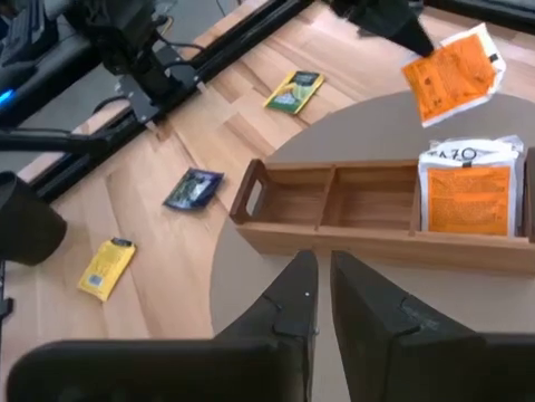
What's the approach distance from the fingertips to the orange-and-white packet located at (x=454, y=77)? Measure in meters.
0.233 m.

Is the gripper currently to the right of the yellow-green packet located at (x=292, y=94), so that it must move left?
Yes.

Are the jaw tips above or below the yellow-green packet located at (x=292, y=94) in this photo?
Below.

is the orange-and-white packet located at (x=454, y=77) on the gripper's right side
Yes.

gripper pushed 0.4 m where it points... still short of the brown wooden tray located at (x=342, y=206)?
No.

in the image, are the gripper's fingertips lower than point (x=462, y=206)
Yes.

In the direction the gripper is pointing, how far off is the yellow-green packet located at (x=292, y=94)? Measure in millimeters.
424 mm.

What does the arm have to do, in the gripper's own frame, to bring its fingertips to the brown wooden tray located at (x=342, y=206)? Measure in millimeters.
Right: 38 mm, down: 69 mm, forward: 231 mm.

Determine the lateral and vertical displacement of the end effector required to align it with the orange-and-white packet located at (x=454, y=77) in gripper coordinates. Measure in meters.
Right: 0.129 m, up: 0.049 m.

